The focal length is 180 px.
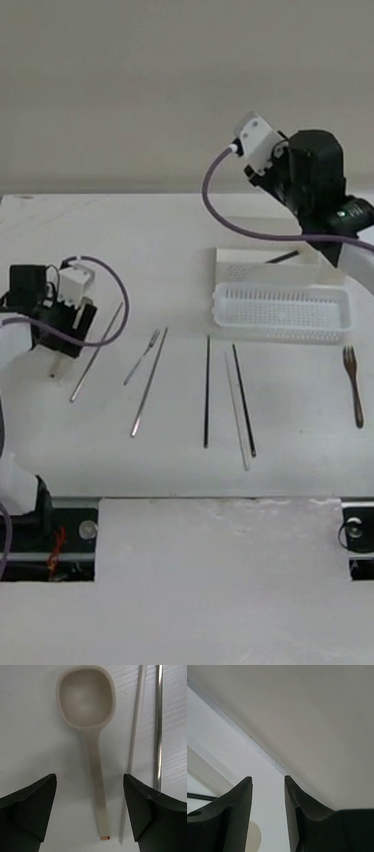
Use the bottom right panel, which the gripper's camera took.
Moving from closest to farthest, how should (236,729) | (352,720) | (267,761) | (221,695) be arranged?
(352,720) → (221,695) → (236,729) → (267,761)

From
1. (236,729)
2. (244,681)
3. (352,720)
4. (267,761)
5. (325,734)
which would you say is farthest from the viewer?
(267,761)

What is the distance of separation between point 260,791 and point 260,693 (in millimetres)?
260

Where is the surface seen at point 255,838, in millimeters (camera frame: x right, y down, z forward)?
(-54, 170, 374)

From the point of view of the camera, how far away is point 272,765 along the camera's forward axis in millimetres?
551

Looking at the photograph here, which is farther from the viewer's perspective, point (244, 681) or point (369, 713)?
point (244, 681)

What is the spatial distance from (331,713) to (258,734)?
229 mm

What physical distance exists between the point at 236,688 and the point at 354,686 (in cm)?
25.8

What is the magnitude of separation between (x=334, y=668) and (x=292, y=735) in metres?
0.200

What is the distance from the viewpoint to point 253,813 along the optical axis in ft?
1.521

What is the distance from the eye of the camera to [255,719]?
471 mm

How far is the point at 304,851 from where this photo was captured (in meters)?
0.066

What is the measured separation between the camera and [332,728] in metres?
0.395

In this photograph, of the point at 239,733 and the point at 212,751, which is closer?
the point at 212,751

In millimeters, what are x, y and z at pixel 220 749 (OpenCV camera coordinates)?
(-152, -21, 438)

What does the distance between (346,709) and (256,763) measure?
0.277 m

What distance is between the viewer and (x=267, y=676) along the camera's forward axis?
0.355m

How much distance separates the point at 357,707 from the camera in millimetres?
334

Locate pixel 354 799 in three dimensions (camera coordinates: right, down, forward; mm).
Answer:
(243, 135, 586)

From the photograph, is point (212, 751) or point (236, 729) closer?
point (212, 751)

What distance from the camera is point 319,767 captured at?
20.65 inches

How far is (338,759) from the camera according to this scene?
468 mm

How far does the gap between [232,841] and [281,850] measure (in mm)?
481
